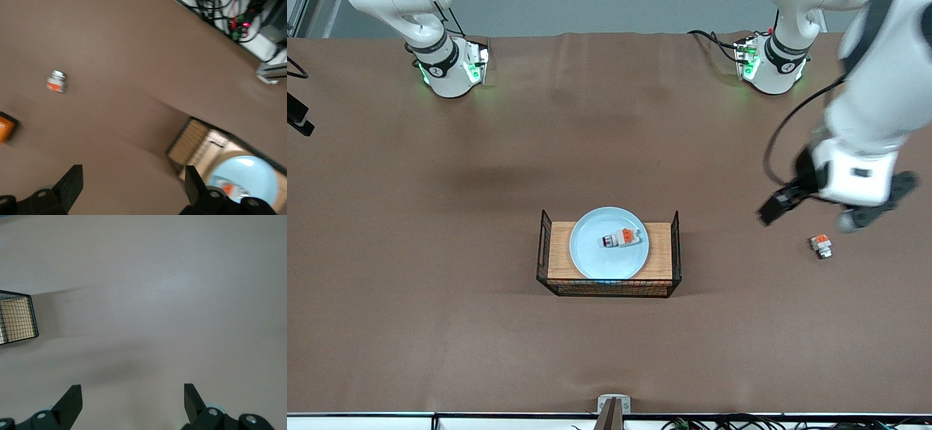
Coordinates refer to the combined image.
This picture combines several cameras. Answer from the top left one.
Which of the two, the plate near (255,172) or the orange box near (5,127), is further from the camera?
the orange box
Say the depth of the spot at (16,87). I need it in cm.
55.1 centimetres
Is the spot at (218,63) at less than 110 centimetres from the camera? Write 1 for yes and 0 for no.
1
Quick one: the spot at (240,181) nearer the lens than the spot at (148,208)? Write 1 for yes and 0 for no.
1
